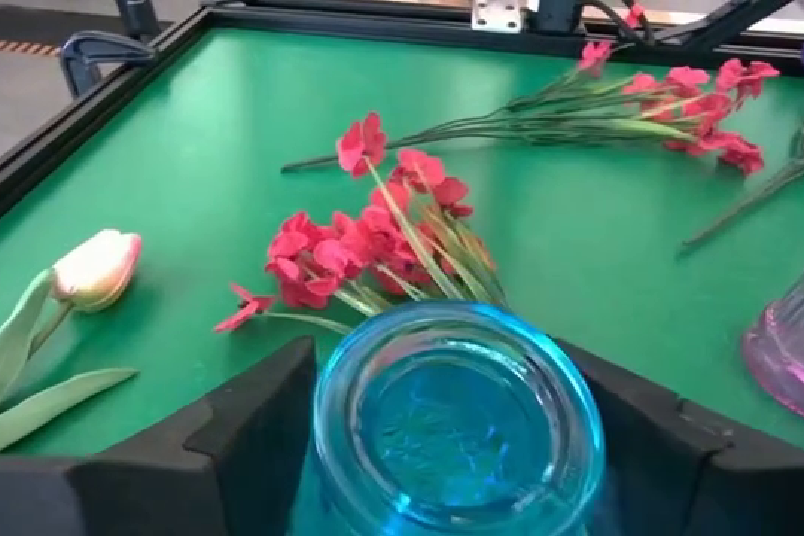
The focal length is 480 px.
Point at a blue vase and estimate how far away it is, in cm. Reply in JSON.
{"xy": [457, 444], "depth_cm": 8.1}
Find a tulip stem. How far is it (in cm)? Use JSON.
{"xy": [63, 310], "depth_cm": 22.9}
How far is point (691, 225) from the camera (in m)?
0.31
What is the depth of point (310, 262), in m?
0.24
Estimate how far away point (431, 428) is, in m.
0.08
